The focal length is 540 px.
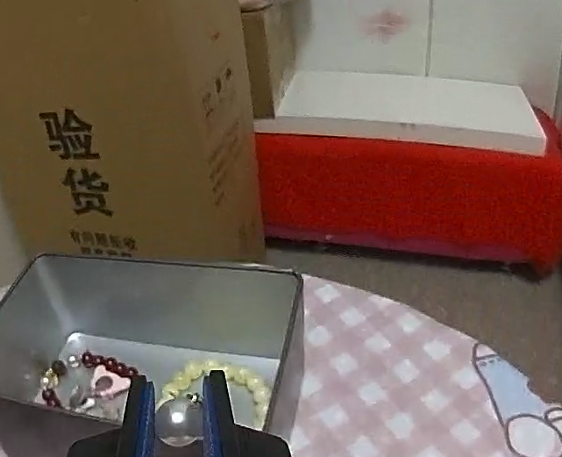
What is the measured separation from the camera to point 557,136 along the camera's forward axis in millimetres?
1327

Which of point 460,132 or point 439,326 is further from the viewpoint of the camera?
point 460,132

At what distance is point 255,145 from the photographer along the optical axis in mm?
1270

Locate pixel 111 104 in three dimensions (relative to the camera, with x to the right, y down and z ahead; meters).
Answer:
(-0.269, -0.205, 0.837)

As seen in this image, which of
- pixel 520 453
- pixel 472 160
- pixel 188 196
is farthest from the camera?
pixel 472 160

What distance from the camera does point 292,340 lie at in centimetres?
22.5

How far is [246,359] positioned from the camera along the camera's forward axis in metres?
0.293

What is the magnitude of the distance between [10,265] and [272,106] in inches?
27.67

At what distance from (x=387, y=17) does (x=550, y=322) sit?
2.899 ft

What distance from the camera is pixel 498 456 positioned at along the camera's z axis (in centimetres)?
23.9

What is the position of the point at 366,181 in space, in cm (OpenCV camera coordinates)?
(20.2, -11.1, 126.4)

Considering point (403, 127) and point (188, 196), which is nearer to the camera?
point (188, 196)

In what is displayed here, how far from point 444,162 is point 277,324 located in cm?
100.9

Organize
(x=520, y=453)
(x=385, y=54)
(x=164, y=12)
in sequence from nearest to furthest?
(x=520, y=453)
(x=164, y=12)
(x=385, y=54)

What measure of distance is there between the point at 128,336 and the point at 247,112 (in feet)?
2.923

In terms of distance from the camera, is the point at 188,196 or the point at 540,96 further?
the point at 540,96

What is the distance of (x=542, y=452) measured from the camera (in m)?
0.237

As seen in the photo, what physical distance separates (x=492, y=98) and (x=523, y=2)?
0.939ft

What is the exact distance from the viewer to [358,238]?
4.500ft

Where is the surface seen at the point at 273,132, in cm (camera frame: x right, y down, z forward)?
(-1.3, -22.5, 127.3)

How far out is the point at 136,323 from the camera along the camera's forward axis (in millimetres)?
293

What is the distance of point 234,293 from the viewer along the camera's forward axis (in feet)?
0.869

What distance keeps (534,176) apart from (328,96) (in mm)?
545
